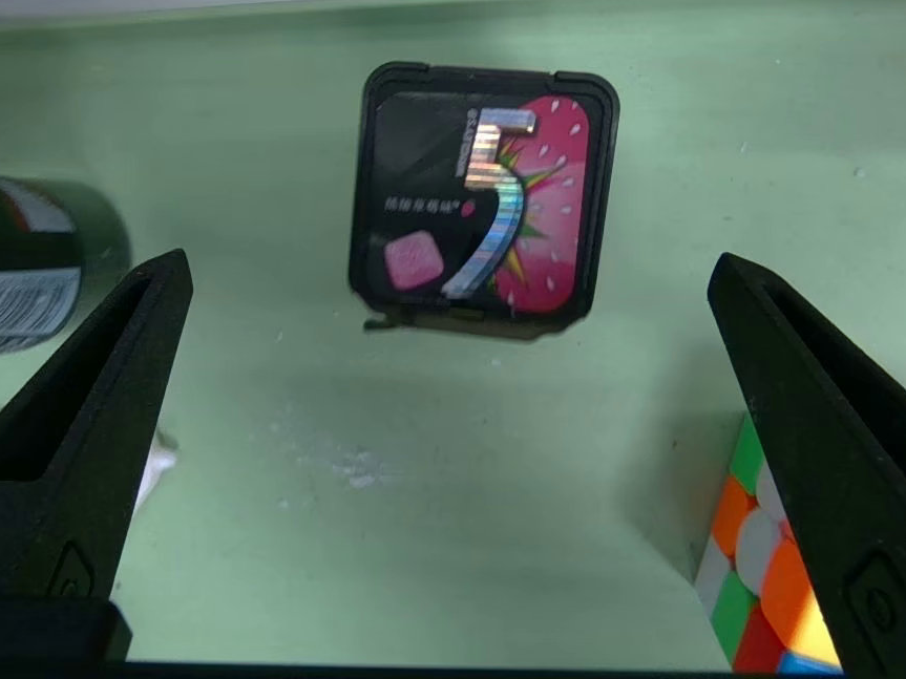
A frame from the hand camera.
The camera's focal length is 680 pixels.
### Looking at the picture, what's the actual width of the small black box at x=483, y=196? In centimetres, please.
4.1cm

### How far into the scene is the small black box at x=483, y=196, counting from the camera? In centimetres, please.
11.1cm

